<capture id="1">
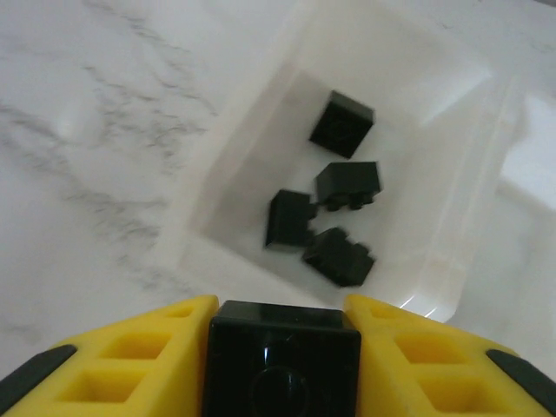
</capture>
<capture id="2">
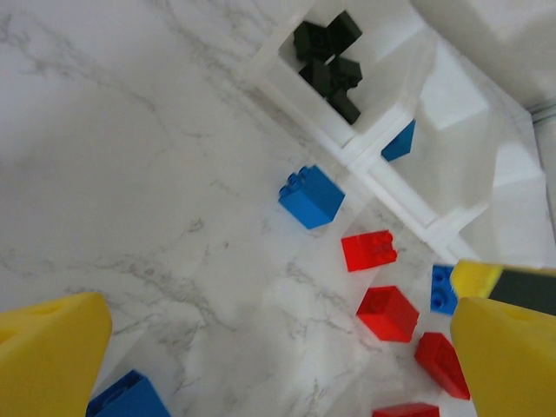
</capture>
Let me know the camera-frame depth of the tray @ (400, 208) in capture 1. 20.2 cm.
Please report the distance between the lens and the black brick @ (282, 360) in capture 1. 6.9 cm.
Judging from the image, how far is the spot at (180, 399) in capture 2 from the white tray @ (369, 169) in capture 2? 23.1 cm.
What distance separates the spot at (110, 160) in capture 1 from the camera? 20.9 cm.
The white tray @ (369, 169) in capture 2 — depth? 30.6 cm.
